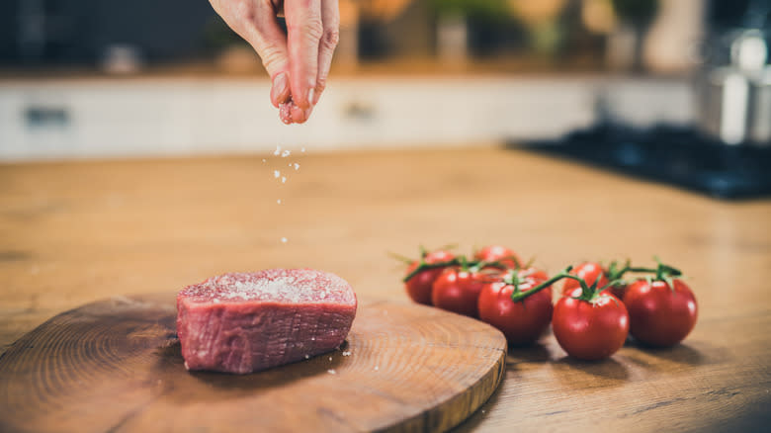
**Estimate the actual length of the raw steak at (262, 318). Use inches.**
4.1 in.

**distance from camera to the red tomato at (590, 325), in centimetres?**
63.8 cm.

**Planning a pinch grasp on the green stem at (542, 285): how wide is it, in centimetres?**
0.4 cm.

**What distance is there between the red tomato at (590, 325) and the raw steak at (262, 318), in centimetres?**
19.4 cm.

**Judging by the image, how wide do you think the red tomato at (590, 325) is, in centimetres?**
4.6 cm.

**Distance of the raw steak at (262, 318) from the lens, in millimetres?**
615 mm.

